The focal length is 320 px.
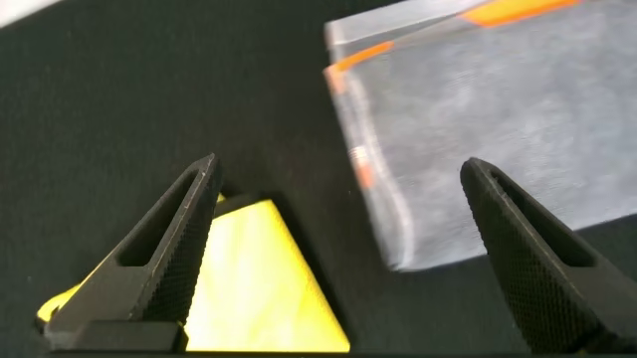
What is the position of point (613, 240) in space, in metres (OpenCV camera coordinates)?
(0.227, 0.047, 0.240)

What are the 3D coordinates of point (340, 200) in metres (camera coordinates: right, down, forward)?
(0.022, 0.017, 0.247)

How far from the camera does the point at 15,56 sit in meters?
0.26

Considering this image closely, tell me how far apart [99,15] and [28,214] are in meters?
0.17

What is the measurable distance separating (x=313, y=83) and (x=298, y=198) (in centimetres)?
9.2

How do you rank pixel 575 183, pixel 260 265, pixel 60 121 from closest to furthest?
pixel 260 265 < pixel 575 183 < pixel 60 121

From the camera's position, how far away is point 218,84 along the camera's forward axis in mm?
256

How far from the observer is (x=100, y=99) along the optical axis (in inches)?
10.21

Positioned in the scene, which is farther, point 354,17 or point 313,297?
point 354,17

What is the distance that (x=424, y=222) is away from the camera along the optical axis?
0.24 meters

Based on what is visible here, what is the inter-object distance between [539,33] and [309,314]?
10.53 inches

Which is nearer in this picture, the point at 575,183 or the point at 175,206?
the point at 175,206

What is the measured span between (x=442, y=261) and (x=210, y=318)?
169 millimetres

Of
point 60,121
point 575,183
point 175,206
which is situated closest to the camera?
point 175,206

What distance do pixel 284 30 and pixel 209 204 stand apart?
0.20 m

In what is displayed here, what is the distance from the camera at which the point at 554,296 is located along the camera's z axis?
72mm

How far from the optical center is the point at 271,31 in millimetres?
258

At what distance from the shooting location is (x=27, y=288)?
0.832ft

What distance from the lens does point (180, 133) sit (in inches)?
10.04

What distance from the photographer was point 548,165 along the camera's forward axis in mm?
238

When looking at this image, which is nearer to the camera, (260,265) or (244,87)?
(260,265)

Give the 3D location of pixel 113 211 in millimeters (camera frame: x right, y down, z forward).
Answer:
(-157, 27, 253)

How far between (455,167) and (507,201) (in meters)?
0.16
